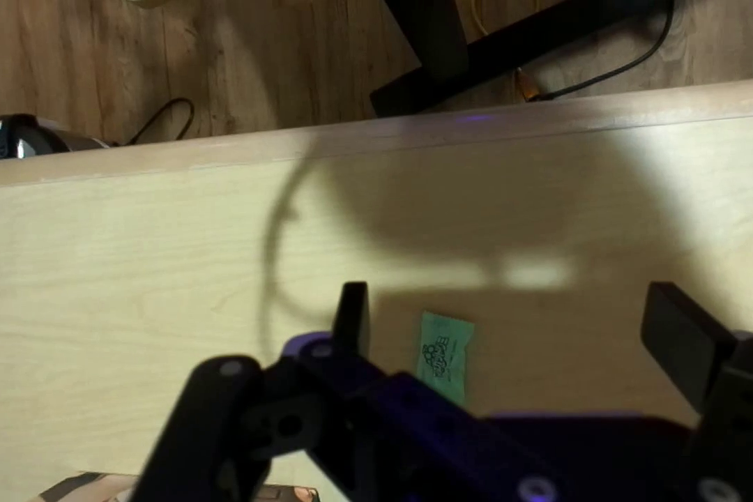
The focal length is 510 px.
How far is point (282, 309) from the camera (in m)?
0.377
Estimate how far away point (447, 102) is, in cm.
102.7
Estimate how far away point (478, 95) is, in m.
1.011
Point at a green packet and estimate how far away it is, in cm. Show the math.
Position in the image: (447, 333)
Edges: (418, 355), (465, 361)
Size in the image = sqrt((465 - 418)^2 + (361 - 355)^2) = 47 px
Real size: about 3.3 cm
Distance from the camera = focal length * real size / size in the image = 510 * 3.3 / 47 = 35.8 cm
